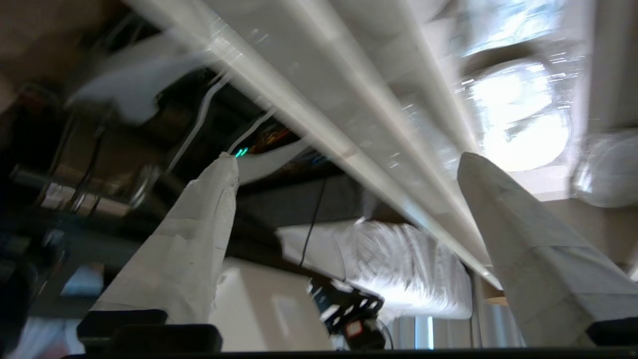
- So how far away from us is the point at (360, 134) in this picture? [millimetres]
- Somewhere near 253 millimetres.
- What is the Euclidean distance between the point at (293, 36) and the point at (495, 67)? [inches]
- About 12.7 inches, straight-line.
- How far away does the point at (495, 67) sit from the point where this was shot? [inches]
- Estimated at 15.7 inches.
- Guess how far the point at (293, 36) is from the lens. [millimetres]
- 184 millimetres.
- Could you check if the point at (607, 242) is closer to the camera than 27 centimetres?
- no
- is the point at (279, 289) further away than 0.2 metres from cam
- yes
